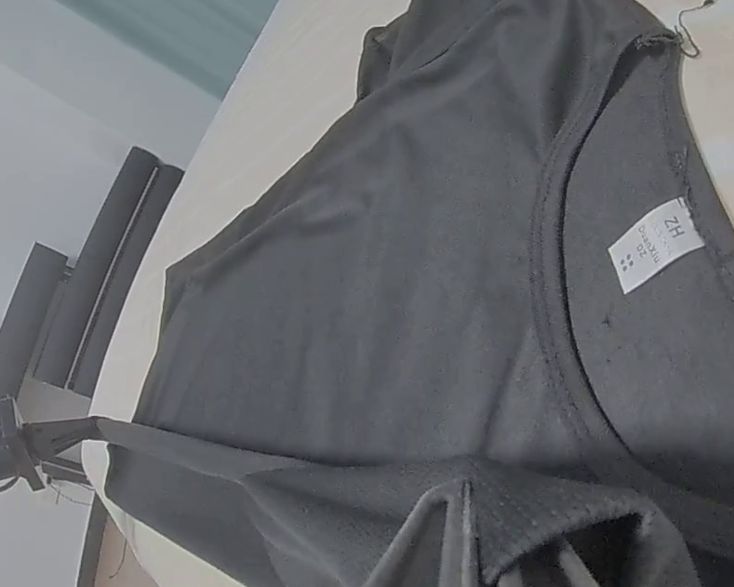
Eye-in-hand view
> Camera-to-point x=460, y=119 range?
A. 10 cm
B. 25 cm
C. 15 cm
B
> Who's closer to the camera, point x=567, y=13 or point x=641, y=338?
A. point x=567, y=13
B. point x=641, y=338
B
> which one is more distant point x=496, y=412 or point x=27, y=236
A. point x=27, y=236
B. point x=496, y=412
A
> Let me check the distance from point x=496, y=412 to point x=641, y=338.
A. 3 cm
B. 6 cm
B
